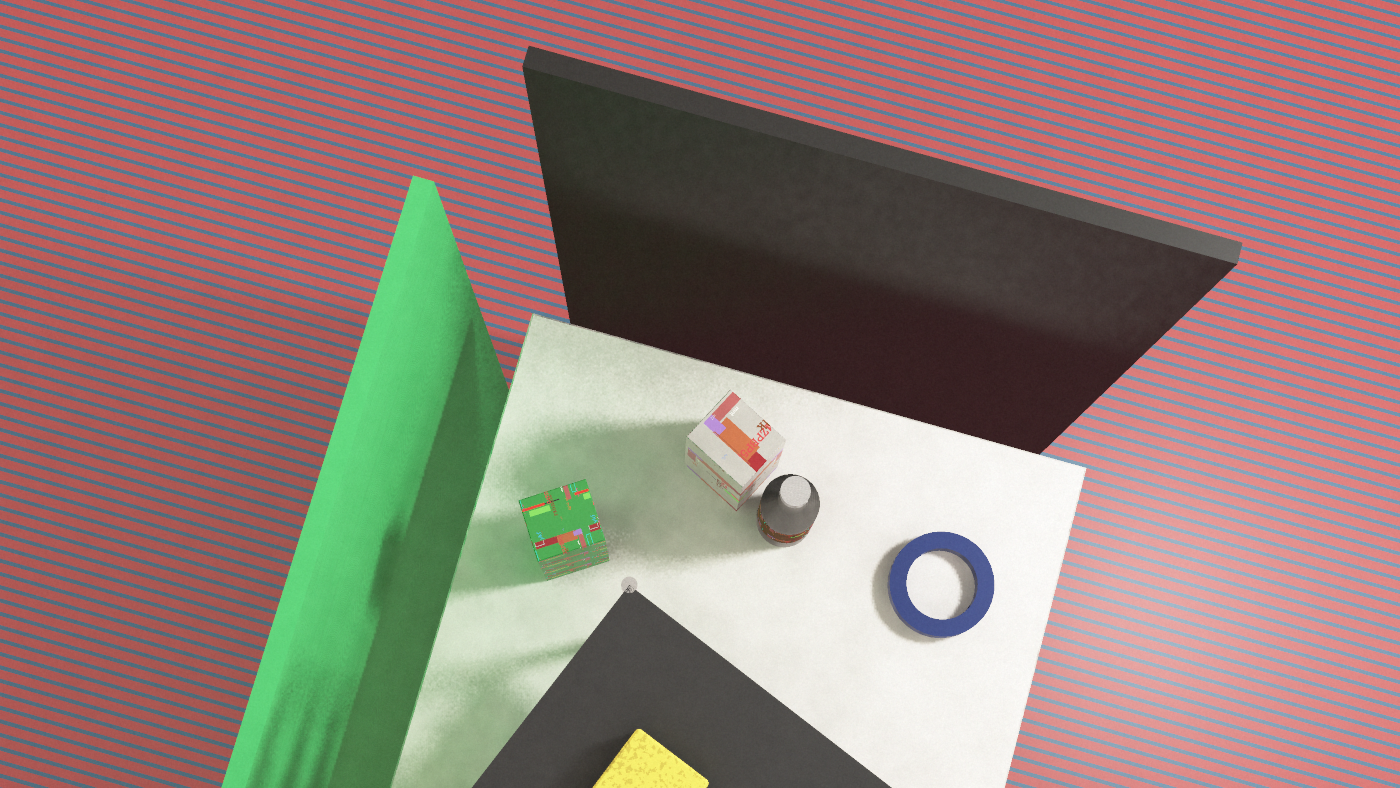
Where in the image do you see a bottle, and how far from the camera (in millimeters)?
(787, 510), 2399 millimeters

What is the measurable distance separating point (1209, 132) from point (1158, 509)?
1.868 ft

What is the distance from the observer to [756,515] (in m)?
2.586

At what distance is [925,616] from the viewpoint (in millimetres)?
2549

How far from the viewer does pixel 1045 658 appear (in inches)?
134.41

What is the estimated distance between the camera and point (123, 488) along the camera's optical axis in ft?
11.273

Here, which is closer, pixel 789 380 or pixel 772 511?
pixel 772 511

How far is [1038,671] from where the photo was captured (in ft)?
11.190

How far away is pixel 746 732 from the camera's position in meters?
1.994

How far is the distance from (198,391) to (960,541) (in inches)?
53.32

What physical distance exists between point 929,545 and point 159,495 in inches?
52.78

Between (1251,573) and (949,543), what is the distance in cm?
102.6

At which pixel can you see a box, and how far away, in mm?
(564, 530), 2383 mm

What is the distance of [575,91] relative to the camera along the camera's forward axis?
2.133 meters

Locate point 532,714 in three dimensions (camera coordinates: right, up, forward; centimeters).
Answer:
(-13.9, -26.6, 199.4)

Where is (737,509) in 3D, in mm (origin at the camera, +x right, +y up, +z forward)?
(40, -124, 2581)

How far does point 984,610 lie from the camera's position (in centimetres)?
255.1

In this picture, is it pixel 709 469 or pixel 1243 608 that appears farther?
pixel 1243 608

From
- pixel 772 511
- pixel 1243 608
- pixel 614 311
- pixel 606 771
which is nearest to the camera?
pixel 606 771
